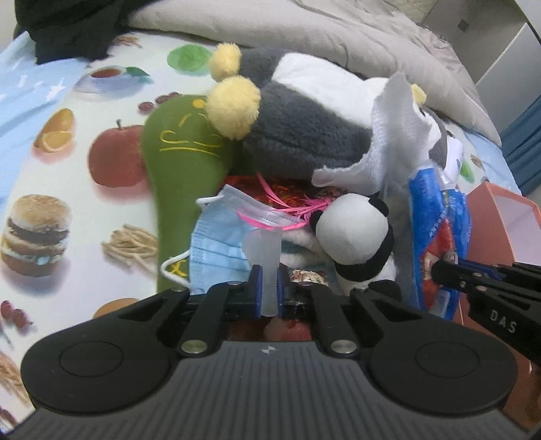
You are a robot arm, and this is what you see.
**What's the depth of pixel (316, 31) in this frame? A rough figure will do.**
Roughly 36 centimetres from the viewpoint.

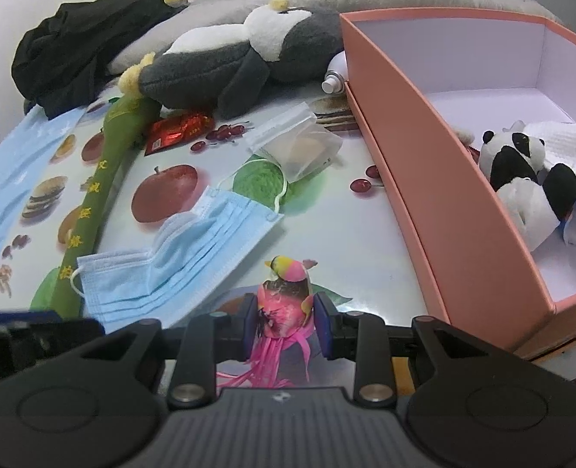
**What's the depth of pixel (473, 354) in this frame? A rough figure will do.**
Roughly 7 centimetres from the viewpoint.

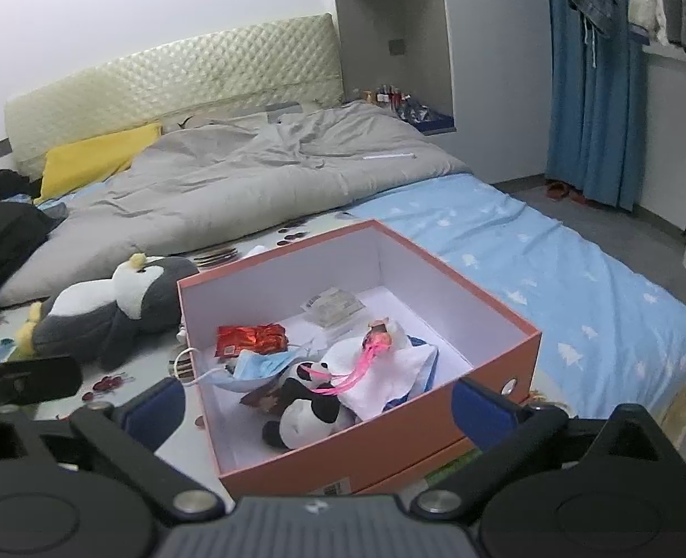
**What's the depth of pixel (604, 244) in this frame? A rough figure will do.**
Roughly 177 centimetres from the viewpoint.

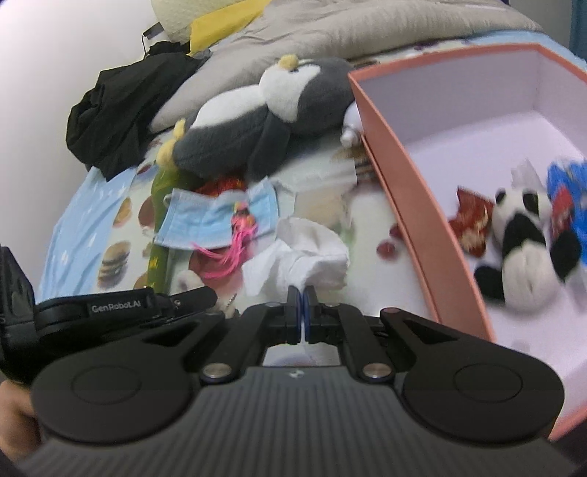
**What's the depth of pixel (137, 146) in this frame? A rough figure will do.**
Roughly 59 centimetres from the viewpoint.

